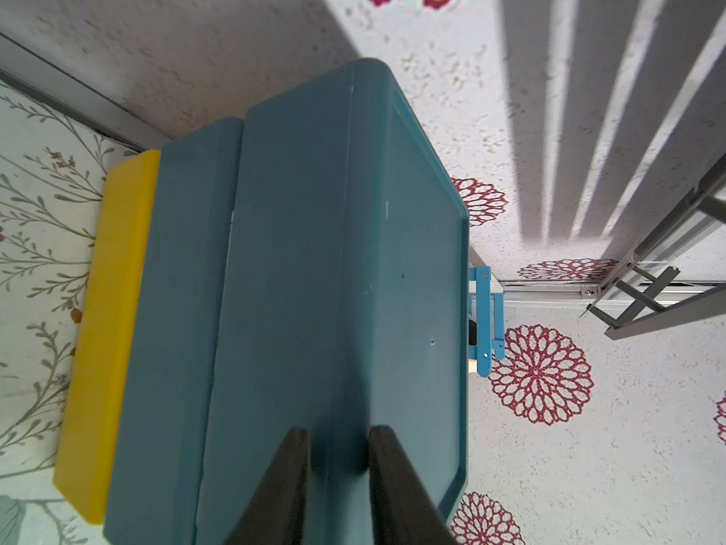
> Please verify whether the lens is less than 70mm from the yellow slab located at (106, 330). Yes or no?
no
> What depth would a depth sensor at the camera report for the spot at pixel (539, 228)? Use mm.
448mm
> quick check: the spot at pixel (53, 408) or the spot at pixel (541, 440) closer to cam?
the spot at pixel (53, 408)
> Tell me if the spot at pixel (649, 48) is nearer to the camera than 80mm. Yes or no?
no
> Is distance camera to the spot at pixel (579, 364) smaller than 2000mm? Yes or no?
yes
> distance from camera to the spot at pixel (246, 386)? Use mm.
113mm
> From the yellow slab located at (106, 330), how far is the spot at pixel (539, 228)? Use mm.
495mm
